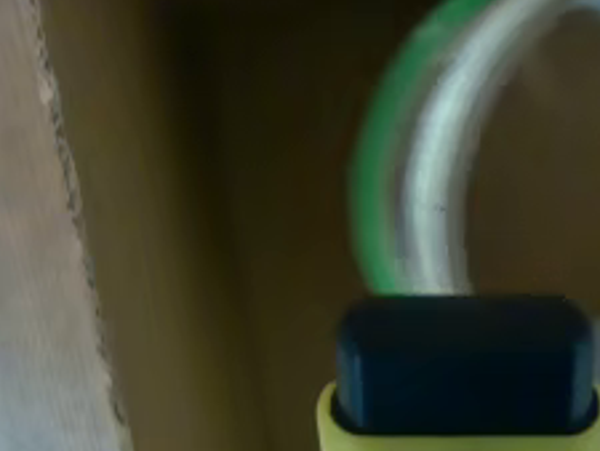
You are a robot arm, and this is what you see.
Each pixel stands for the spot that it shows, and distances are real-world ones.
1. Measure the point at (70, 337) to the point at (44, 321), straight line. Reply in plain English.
I'd say 7 mm.
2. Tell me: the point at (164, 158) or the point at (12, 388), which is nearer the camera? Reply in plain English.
The point at (164, 158) sits closer.
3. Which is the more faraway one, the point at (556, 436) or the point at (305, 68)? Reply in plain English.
That would be the point at (305, 68).
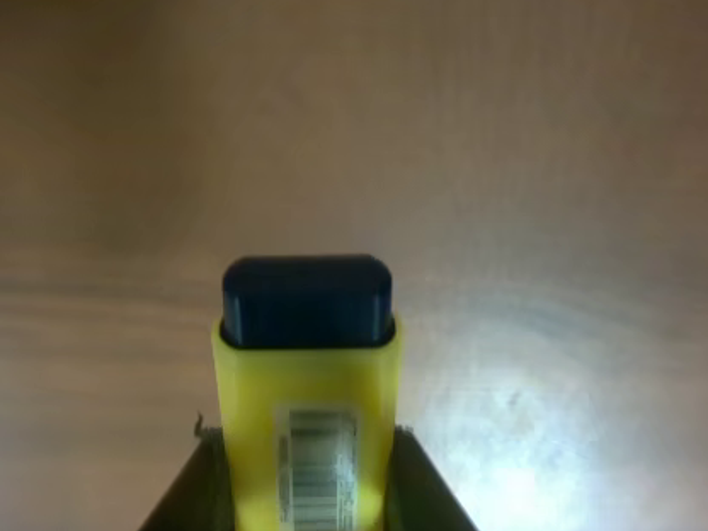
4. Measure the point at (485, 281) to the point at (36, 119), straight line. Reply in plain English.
I'd say 185 mm.
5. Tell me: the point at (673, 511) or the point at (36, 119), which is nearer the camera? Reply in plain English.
The point at (36, 119) sits closer.
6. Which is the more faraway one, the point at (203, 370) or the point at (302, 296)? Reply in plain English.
That would be the point at (203, 370).
